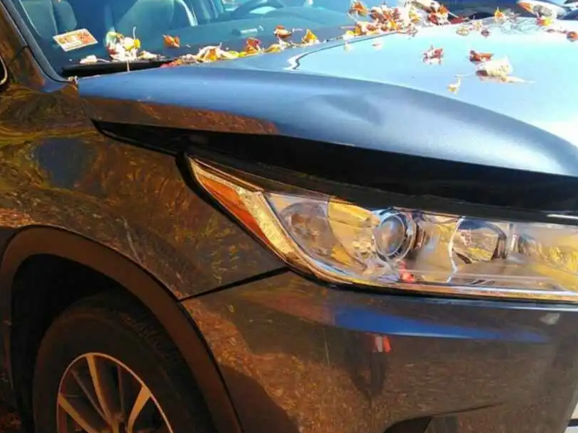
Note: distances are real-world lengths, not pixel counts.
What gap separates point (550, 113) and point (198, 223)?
2.66 feet

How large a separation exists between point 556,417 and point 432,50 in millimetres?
1171

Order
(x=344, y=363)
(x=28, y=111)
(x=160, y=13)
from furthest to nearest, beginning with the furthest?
(x=160, y=13) → (x=28, y=111) → (x=344, y=363)

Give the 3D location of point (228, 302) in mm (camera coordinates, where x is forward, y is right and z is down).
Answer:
(2182, -133, 186)

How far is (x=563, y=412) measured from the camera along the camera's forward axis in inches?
81.8

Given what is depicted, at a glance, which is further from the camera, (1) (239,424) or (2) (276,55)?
(2) (276,55)

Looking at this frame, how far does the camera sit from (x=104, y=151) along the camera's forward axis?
8.11 ft

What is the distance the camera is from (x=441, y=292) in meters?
2.05

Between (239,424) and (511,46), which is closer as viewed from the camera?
(239,424)

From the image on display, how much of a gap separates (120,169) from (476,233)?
87cm

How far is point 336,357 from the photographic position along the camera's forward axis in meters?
2.04

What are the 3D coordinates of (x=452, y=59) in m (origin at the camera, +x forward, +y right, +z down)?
(2.73, 0.43, -0.41)

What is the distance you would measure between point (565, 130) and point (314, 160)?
21.3 inches

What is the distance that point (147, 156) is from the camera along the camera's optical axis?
2.37 metres

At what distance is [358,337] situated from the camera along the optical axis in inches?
79.5

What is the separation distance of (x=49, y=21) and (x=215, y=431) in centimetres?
135

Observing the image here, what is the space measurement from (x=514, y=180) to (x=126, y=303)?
99 centimetres

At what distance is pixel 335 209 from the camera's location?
2.08 metres

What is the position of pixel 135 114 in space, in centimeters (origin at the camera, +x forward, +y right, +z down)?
(241, -37, -25)

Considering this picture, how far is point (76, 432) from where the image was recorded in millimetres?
2732

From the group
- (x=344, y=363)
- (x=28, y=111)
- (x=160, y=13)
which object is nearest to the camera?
(x=344, y=363)

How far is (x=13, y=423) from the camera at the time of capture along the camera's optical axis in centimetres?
388

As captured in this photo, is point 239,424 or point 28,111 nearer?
point 239,424
